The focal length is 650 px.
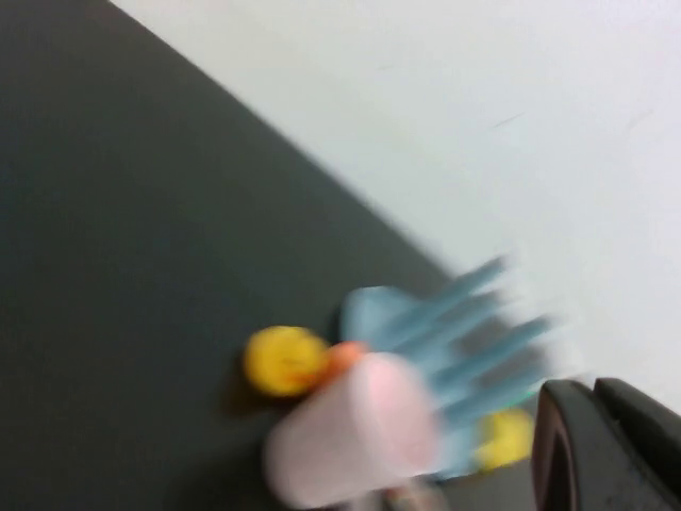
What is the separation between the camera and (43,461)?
269 millimetres

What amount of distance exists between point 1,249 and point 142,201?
11.1 centimetres

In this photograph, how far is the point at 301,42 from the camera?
589 mm

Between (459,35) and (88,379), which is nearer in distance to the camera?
(88,379)

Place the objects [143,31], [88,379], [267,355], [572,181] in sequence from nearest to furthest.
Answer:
[88,379] < [267,355] < [143,31] < [572,181]

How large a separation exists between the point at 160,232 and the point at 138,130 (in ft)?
0.30

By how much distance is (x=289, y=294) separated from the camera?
1.575 ft

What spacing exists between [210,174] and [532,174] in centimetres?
37.7

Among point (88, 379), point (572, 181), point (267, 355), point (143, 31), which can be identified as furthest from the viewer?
point (572, 181)

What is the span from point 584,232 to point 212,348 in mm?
541

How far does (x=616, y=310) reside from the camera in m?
0.88

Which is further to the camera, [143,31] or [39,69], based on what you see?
[143,31]

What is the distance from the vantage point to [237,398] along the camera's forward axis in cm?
37.7

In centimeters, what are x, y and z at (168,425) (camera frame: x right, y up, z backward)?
(-8.8, -8.2, -32.8)

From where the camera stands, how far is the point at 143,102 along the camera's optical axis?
1.580 feet

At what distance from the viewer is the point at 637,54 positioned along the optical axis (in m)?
0.62

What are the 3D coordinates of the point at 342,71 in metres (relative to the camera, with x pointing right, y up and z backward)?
(-0.001, 0.179, -0.611)

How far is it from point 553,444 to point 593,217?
2.304ft

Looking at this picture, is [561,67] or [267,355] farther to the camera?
[561,67]

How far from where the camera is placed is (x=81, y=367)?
1.012ft

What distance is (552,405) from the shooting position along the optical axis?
0.11 m

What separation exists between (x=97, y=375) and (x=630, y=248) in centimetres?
67.8

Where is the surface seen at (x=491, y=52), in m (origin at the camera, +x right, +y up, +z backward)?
(0.138, 0.195, -0.609)
